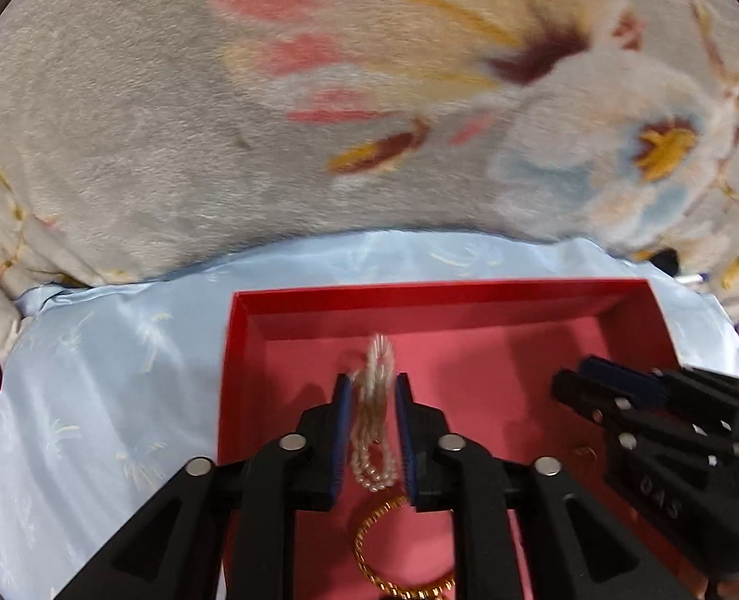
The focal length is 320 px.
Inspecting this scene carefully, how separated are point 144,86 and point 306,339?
0.161m

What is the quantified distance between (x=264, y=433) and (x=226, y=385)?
46mm

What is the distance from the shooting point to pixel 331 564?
11.1 centimetres

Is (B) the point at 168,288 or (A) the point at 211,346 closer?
(A) the point at 211,346

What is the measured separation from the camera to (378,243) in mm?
212

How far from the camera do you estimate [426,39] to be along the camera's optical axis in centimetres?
9.5

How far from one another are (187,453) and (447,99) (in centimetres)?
22.8

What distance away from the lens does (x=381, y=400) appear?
5.58 inches

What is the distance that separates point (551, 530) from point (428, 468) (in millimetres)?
35

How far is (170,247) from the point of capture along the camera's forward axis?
199mm

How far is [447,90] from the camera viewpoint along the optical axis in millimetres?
119

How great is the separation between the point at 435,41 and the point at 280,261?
169mm

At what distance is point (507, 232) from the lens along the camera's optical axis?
21.5 cm

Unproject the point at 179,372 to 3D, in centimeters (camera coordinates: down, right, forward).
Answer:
(4.5, -11.8, 16.6)

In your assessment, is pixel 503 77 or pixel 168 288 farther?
pixel 168 288

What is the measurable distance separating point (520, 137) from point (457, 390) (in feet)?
0.468

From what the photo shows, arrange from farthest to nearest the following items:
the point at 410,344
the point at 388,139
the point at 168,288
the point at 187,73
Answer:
the point at 168,288 > the point at 410,344 > the point at 388,139 > the point at 187,73

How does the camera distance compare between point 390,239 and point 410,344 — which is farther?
point 390,239

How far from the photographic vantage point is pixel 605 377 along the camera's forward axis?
0.130 meters

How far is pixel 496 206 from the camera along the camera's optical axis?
0.630 ft

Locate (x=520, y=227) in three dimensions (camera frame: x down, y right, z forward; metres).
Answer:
(-0.054, 0.111, 0.209)

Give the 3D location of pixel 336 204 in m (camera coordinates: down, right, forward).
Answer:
(-0.058, -0.020, 0.185)

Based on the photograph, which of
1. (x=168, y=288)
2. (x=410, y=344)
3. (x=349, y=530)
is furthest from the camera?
(x=168, y=288)
